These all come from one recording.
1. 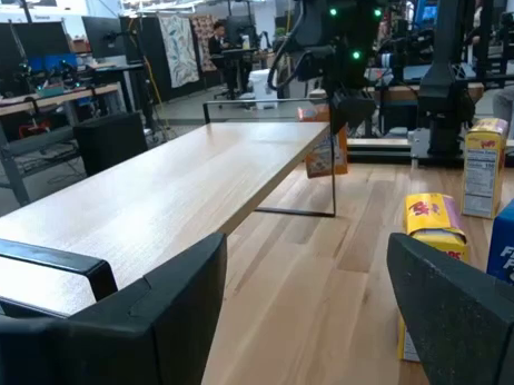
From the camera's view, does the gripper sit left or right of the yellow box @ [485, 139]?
Left.
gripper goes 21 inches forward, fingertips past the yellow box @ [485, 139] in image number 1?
Yes.
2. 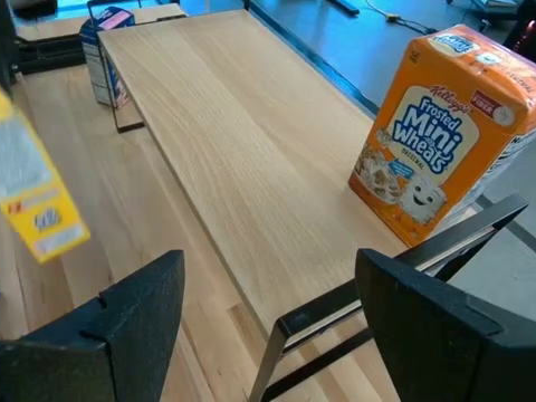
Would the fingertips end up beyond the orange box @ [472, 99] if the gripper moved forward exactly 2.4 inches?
No.
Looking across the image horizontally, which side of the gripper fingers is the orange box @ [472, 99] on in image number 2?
Right.
